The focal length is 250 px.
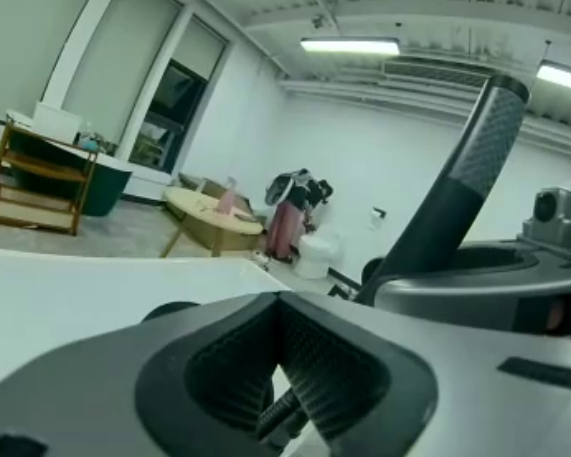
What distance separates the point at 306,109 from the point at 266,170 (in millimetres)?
1229

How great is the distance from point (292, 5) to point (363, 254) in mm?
3153

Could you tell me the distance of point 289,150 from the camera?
3892 mm

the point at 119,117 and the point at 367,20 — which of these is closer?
the point at 367,20

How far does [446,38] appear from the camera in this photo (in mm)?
1719

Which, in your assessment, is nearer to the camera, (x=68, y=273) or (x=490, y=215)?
(x=68, y=273)

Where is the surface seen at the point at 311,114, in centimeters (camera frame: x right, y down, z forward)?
(43.3, -182.0, 371.6)

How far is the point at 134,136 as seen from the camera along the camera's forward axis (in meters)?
2.430

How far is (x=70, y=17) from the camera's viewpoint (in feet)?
4.340

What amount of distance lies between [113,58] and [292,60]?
2603 mm

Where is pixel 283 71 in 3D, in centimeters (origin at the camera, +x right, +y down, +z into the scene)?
(-1.6, -263.6, 366.6)

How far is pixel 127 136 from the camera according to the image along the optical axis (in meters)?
2.382

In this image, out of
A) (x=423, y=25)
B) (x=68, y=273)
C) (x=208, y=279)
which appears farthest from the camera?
(x=423, y=25)

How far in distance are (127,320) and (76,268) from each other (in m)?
0.273

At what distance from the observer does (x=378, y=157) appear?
3170 mm

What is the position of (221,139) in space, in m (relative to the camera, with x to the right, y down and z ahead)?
(-0.920, -1.272, 3.352)

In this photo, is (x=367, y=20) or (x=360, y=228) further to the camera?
(x=360, y=228)

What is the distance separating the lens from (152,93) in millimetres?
2339

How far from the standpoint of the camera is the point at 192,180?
2812 mm

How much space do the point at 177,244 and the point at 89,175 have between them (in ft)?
3.450

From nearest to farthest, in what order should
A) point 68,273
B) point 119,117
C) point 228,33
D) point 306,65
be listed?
point 68,273 → point 119,117 → point 228,33 → point 306,65

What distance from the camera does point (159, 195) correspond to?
306.9 cm

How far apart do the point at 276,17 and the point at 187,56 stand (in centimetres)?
123.9
